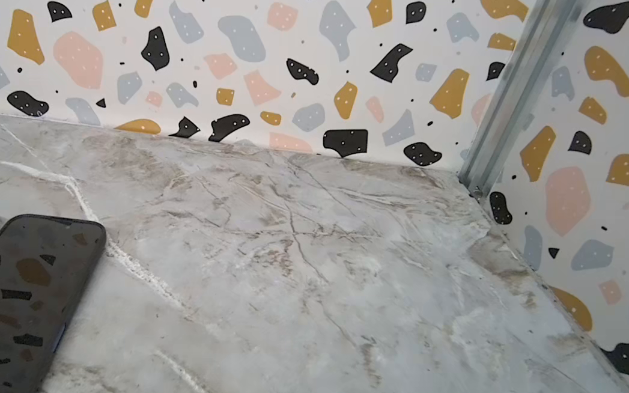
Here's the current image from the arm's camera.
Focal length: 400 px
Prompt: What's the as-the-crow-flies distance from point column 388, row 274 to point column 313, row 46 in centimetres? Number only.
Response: 26

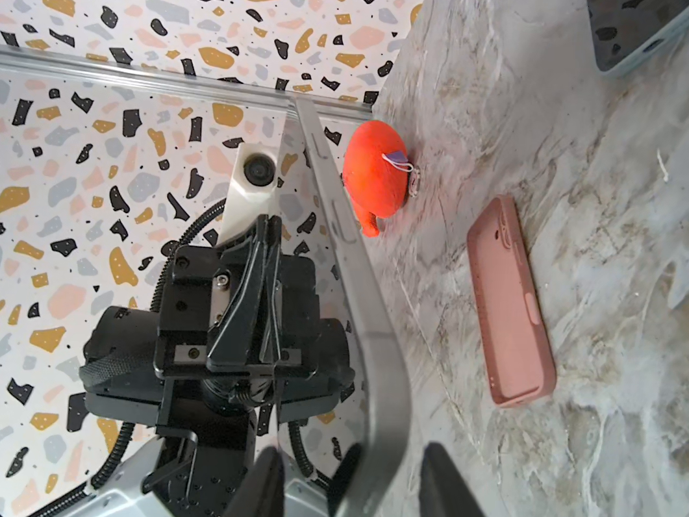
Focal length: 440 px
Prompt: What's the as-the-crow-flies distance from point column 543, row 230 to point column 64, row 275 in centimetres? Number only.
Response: 81

